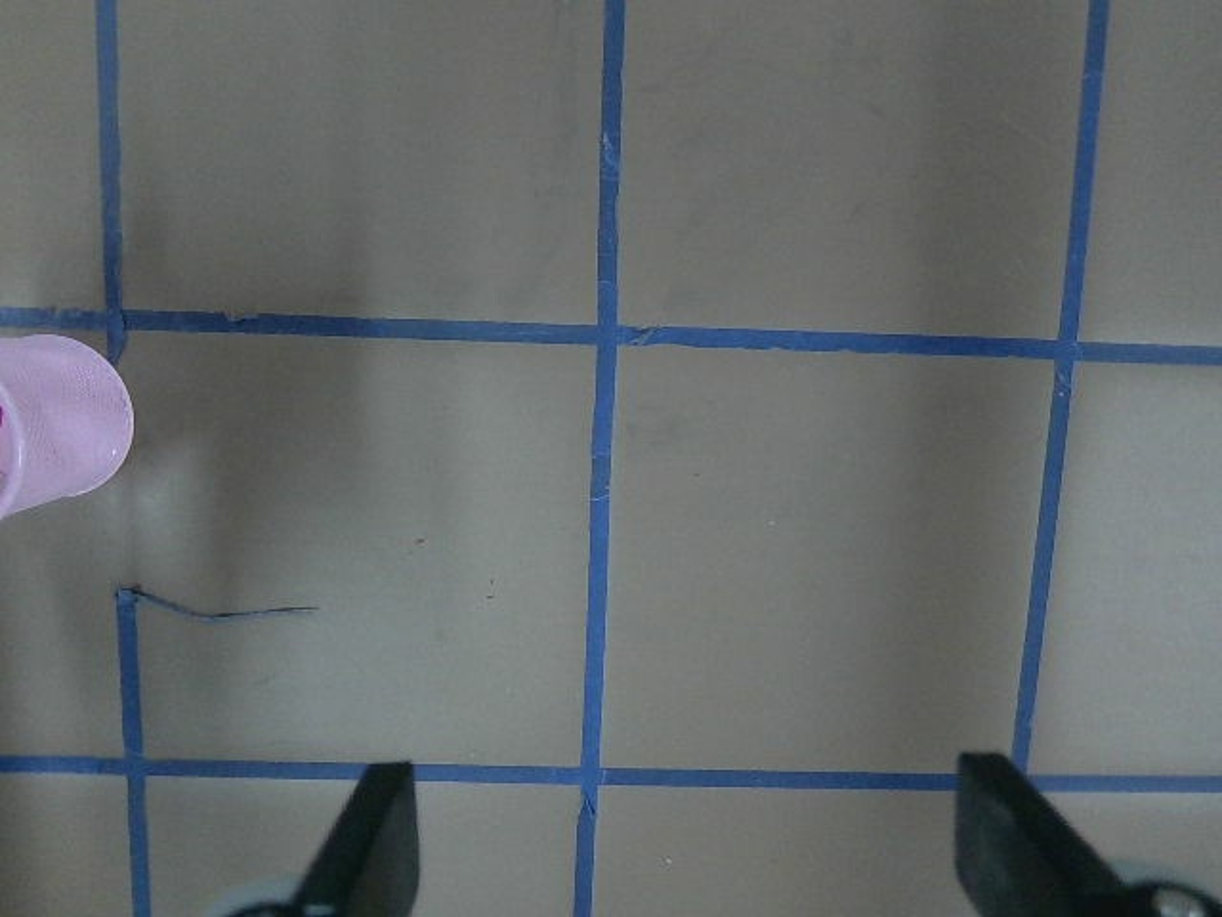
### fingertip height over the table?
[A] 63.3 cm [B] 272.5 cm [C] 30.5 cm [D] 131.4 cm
[C]

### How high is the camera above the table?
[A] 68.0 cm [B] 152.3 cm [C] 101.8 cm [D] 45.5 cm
[D]

